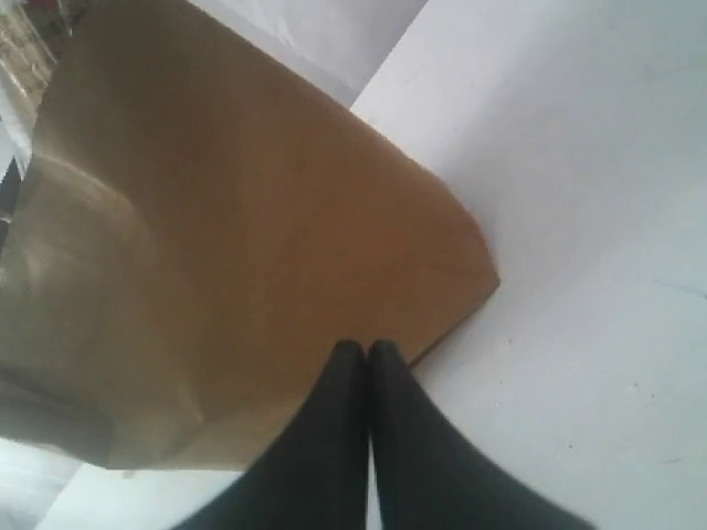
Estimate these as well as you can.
Seen from the camera, point (113,363) lies at a depth of 29 cm.
Seen from the camera, point (206,290) lies at a depth of 28 cm.
Seen from the camera, point (75,389) lies at a depth of 30 cm.
